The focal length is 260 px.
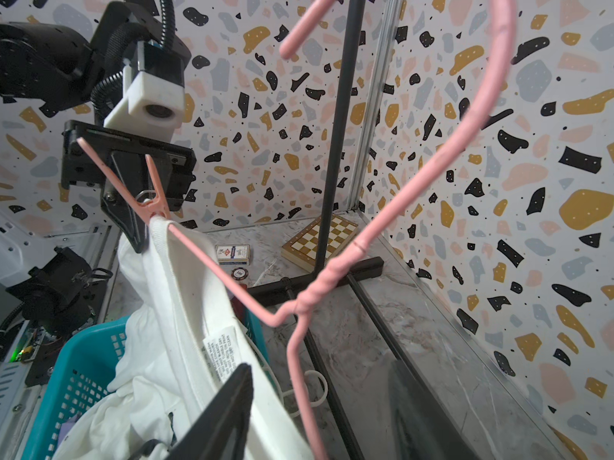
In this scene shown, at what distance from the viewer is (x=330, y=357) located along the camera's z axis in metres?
0.506

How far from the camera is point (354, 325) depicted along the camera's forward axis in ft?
1.854

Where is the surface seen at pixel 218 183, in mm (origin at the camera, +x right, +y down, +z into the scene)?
(-264, -131, 791)

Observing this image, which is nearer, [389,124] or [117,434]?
[117,434]

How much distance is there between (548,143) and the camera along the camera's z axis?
409mm

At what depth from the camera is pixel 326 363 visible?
1.624 ft

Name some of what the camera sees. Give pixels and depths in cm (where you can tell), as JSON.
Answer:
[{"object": "chessboard", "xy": [319, 243], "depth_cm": 56.3}, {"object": "hanger wire", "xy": [360, 247]}]

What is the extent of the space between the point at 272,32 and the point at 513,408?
908 mm

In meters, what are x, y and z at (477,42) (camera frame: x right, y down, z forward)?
(0.343, -0.351, 0.496)

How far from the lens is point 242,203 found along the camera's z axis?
85.1cm

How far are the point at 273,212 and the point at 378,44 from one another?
57.1 centimetres

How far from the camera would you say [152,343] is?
1.113ft

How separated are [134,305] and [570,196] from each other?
2.715ft

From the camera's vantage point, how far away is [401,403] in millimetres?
72

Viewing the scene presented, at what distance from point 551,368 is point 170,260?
2.088 ft

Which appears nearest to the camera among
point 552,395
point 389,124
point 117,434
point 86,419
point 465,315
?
point 117,434

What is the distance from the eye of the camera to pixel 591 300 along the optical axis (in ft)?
1.255

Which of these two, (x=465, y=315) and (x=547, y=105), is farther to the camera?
(x=465, y=315)
